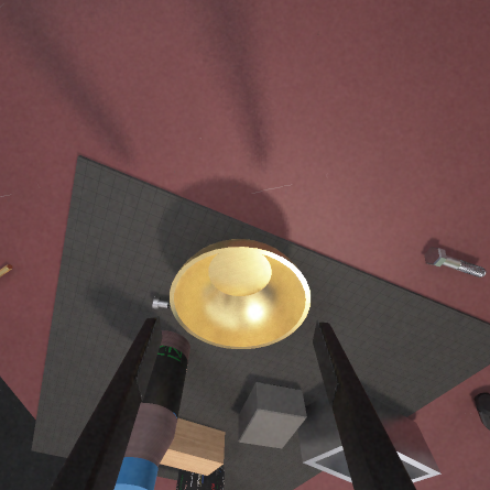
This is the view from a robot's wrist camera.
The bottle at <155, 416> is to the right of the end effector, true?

no

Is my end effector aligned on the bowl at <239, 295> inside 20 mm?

no

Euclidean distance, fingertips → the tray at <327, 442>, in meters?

about 0.230 m

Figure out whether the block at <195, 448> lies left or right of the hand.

left

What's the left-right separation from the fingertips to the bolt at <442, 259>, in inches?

right: 5.5 in

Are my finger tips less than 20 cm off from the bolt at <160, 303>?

yes

